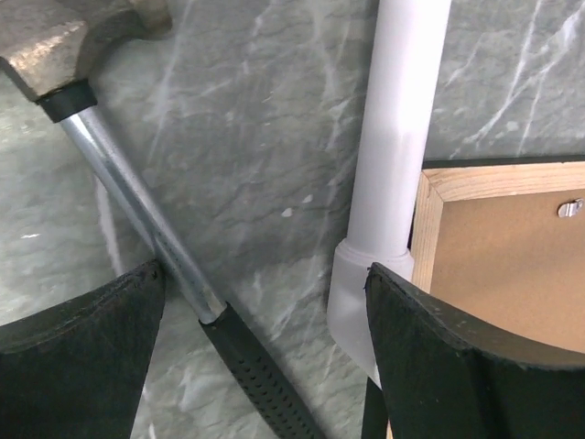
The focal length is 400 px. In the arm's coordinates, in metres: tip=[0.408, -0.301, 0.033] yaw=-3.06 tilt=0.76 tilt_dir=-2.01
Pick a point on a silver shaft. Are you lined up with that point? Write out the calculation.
Silver shaft: at (85, 126)
Spot straight below the gripper: (247, 253)
Error right in the image ≈ -0.056 m
Error up in the image ≈ 0.052 m
Image right, in the arm's axes = (cos(yaw), sin(yaw)) = (cos(-3.06), sin(-3.06)) = (-0.997, -0.082)
Image up, in the arm's axes = (-sin(yaw), cos(yaw)) = (0.082, -0.997)
Move = error right · image right + error up · image up = -0.056 · (-0.997, -0.082) + 0.052 · (0.082, -0.997) = (0.060, -0.047) m
New position = tip + move = (0.408, -0.301) + (0.060, -0.047) = (0.468, -0.348) m
Distance to move = √(0.060² + (-0.047)²) = 0.076 m
Lined up (within 0.02 m)? 0.076 ≥ 0.02, so no
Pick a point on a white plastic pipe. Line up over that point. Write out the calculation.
White plastic pipe: at (411, 24)
Spot straight below the gripper: (247, 253)
Error right in the image ≈ 0.053 m
Error up in the image ≈ 0.088 m
Image right, in the arm's axes = (cos(yaw), sin(yaw)) = (cos(-3.06), sin(-3.06)) = (-0.997, -0.082)
Image up, in the arm's axes = (-sin(yaw), cos(yaw)) = (0.082, -0.997)
Move = error right · image right + error up · image up = 0.053 · (-0.997, -0.082) + 0.088 · (0.082, -0.997) = (-0.046, -0.092) m
New position = tip + move = (0.408, -0.301) + (-0.046, -0.092) = (0.362, -0.393) m
Distance to move = √((-0.046)² + (-0.092)²) = 0.103 m
Lined up already (within 0.02 m)? 0.103 ≥ 0.02, so no
